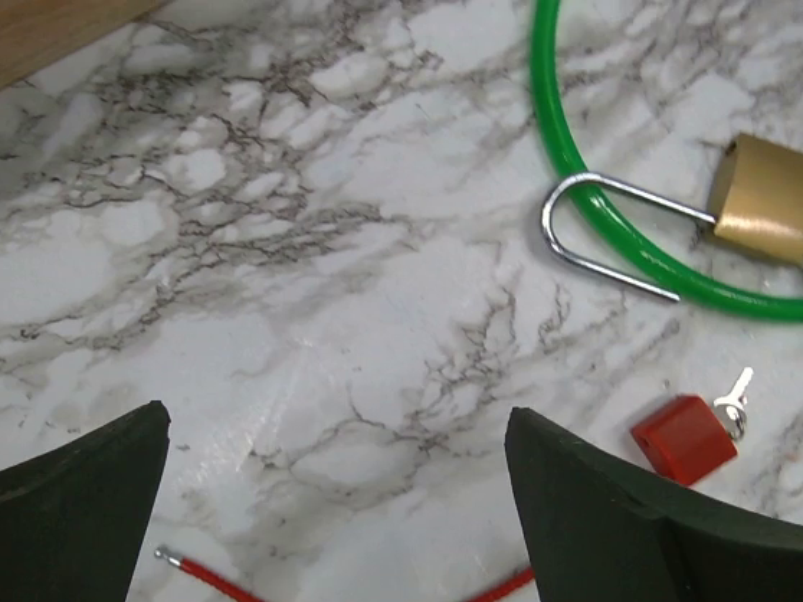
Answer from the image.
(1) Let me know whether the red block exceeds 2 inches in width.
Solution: No.
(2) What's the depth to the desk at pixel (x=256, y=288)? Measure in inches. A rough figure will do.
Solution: Approx. 11 inches.
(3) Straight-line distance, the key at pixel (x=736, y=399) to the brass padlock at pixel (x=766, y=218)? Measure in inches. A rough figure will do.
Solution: Approx. 3 inches.
